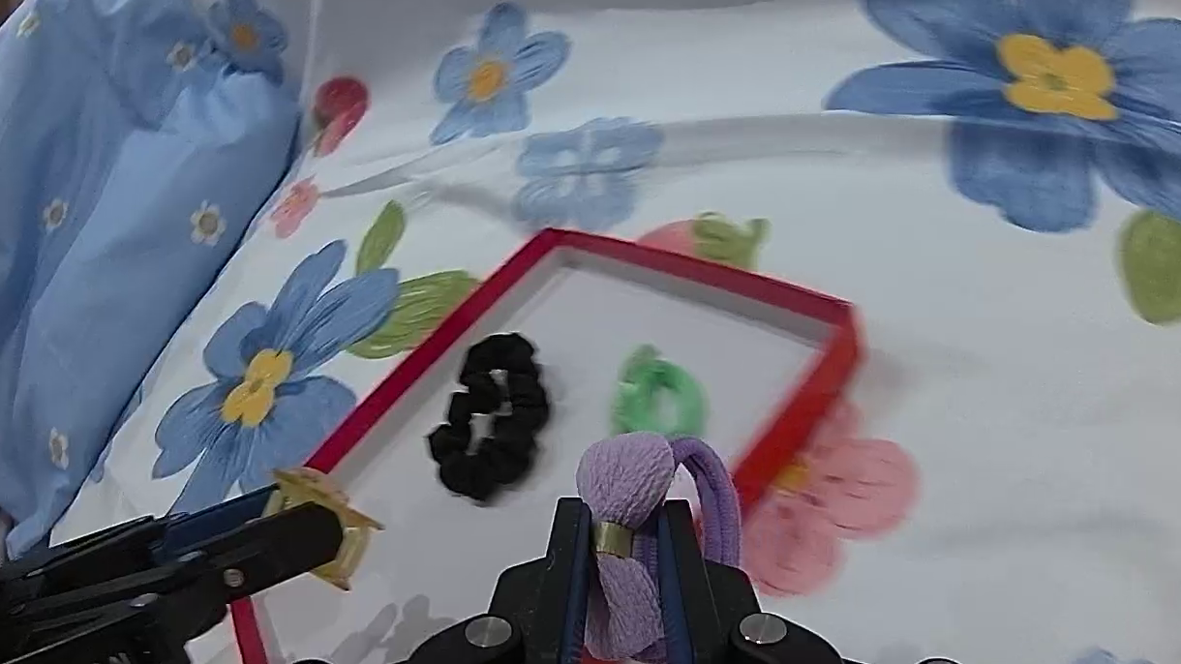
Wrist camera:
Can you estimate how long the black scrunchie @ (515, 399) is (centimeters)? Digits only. 8.2
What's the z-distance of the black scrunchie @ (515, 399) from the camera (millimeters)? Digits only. 281
